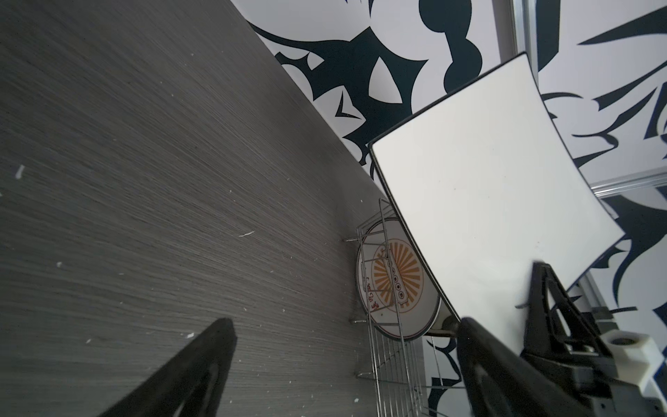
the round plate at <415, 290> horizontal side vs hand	Right
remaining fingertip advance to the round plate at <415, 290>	22.9 centimetres
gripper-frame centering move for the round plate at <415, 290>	Right 13.0 centimetres, down 22.1 centimetres
